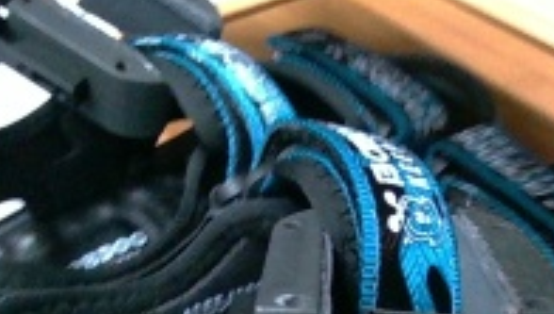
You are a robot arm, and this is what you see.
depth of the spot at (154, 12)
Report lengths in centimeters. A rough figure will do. approx. 17 centimeters
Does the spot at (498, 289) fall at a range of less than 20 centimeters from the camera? yes
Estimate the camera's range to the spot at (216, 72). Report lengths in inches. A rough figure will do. approx. 6 inches
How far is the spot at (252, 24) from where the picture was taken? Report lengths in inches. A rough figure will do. approx. 15 inches
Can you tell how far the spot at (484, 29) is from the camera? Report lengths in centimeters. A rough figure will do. approx. 33 centimeters
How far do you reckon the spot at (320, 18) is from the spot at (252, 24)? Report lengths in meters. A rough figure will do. approx. 0.04 meters
